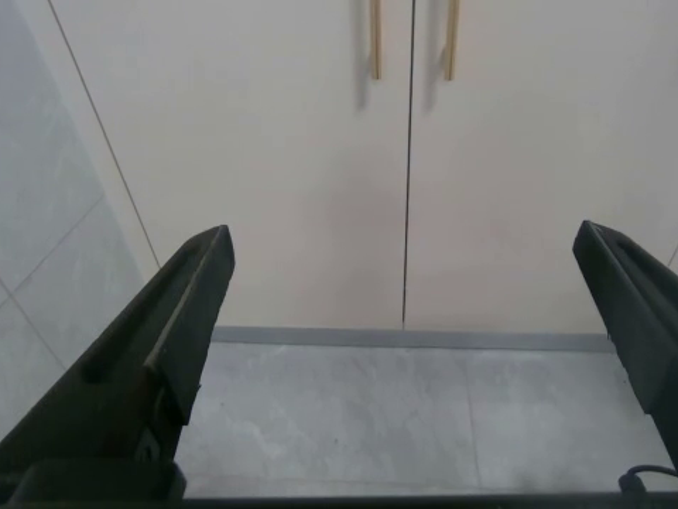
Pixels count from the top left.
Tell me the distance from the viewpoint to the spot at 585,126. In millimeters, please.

552

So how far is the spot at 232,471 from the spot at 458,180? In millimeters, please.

604

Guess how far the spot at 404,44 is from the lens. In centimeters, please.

50.8

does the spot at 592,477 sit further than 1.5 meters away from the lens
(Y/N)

N

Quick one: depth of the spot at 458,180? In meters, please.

0.618

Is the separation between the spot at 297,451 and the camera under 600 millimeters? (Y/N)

N

